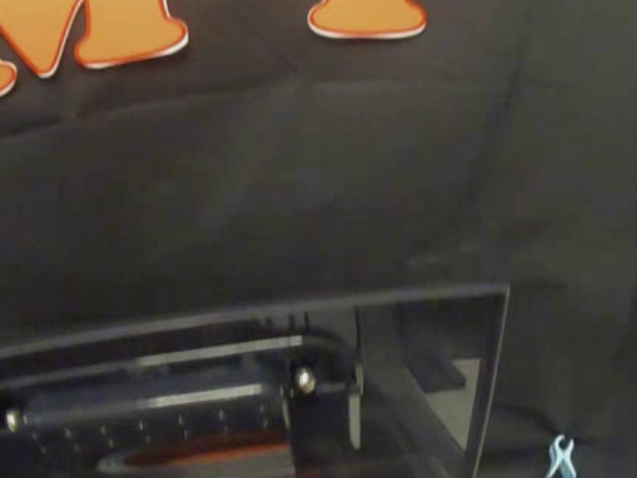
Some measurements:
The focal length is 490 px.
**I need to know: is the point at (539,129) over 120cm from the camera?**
no

